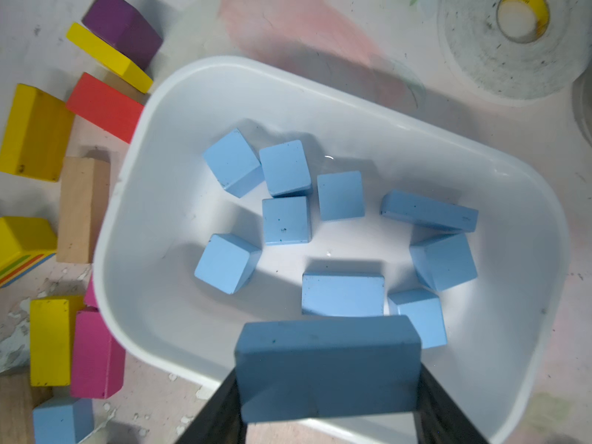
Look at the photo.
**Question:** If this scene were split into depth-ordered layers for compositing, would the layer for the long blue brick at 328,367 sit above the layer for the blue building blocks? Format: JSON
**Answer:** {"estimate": "yes"}

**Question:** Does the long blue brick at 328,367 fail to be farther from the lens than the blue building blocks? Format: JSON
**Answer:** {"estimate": "yes"}

